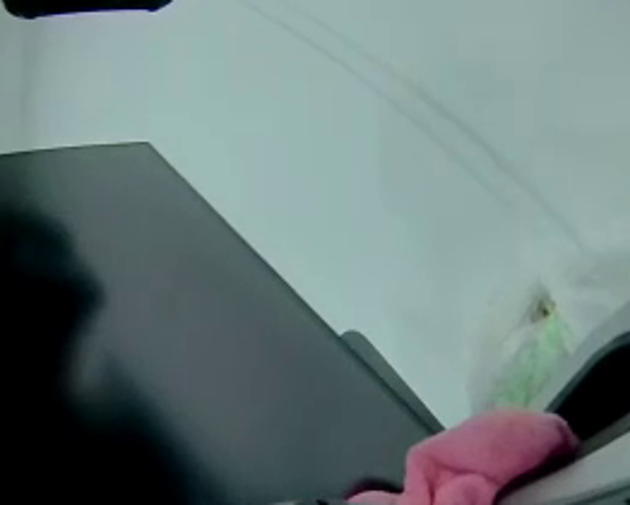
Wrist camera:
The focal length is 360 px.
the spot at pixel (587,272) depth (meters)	0.33
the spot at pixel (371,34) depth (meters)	0.54
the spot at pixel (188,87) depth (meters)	0.82
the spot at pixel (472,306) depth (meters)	0.55
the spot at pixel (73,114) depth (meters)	1.22
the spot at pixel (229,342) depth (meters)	0.18
